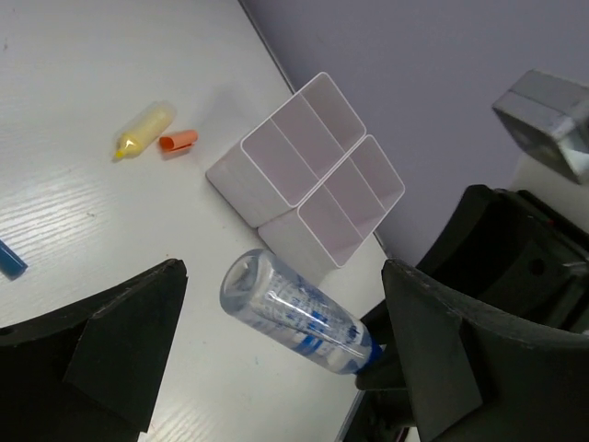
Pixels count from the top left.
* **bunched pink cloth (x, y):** No bunched pink cloth visible
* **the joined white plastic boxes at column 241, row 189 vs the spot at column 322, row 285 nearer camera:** The joined white plastic boxes at column 241, row 189
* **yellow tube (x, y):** column 143, row 131
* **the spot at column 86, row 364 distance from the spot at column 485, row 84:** 0.629 meters
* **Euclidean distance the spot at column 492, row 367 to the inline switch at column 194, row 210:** No inline switch in this image
